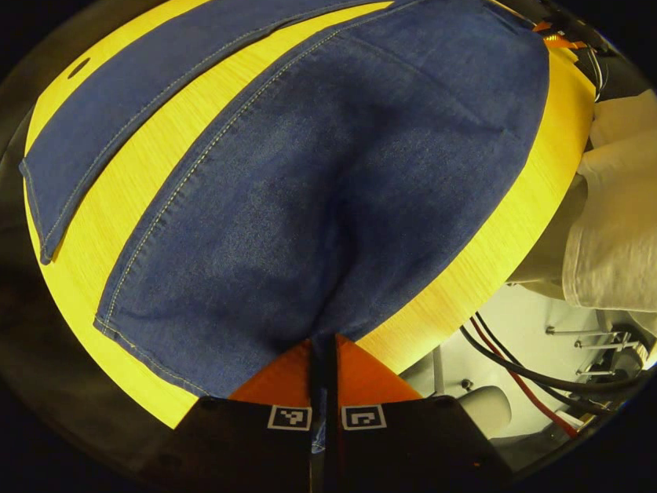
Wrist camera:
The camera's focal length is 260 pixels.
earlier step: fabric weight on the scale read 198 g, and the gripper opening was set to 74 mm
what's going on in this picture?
a gripper with orange fingertips is pinching a piece of blue denim clothing laid out on a yellow wooden-looking table.
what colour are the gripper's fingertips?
orange
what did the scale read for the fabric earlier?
the scale read 198 g for the fabric.
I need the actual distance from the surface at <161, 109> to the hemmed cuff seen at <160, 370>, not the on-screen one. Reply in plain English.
They're about 20.7 centimeters apart.
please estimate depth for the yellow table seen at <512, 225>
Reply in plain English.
I'd say 13.0 centimeters.
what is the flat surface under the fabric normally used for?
putting things on or working at
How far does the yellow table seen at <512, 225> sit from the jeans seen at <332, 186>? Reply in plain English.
I get 11.9 centimeters.
